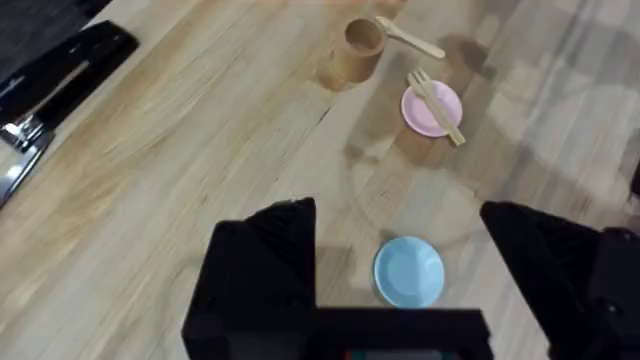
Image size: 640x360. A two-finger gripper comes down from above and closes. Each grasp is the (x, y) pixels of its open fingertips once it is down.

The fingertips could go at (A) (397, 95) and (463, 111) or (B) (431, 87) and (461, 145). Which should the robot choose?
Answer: A

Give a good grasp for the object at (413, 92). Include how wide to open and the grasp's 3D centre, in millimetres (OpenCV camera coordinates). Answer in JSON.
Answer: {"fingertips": [[396, 99], [461, 125]], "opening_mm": 90, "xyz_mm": [144, -91, 468]}

